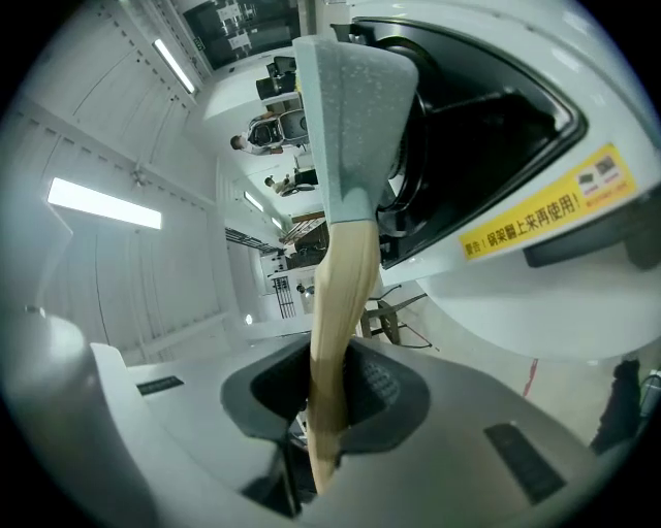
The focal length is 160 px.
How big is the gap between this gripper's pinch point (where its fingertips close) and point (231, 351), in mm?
3304

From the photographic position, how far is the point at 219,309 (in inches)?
93.26

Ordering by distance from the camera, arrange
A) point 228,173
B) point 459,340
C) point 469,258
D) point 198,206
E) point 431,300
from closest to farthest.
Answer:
point 469,258
point 459,340
point 431,300
point 198,206
point 228,173

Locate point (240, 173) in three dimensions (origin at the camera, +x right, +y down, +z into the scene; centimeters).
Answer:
(-226.2, -216.8, 328.1)

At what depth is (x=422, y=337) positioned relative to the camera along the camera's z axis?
139.7 cm

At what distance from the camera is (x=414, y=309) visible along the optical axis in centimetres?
152.2

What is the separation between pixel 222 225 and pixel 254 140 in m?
1.792

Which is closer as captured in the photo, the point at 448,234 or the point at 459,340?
the point at 448,234

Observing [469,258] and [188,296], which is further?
[188,296]

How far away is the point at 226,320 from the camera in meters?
2.397

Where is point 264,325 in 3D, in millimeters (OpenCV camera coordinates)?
(-1139, 1126, 2467)

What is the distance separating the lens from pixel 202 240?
2.287 m

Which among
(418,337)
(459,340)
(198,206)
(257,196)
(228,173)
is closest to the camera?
(459,340)

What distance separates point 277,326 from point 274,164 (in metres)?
3.621

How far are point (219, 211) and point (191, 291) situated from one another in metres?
1.572

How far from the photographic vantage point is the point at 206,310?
2.036m

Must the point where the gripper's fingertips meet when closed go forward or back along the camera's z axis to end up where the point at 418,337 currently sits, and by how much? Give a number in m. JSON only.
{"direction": "forward", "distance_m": 1.371}

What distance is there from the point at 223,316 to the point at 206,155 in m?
3.209

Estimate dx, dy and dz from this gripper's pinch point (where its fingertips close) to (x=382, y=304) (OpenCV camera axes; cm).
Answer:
(54.0, 40.4, 142.3)

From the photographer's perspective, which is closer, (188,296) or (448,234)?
(448,234)

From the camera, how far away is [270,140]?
4.925 feet

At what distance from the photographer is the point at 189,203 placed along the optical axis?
2.006 meters

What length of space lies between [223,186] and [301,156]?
6.321 feet

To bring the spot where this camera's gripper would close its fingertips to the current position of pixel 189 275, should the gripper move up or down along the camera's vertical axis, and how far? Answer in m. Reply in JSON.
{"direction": "down", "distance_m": 0.178}

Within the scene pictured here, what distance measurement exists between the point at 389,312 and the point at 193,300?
260.5cm

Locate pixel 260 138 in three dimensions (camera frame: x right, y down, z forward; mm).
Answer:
(-818, -1425, 1458)

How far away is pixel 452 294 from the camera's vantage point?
7.02 inches
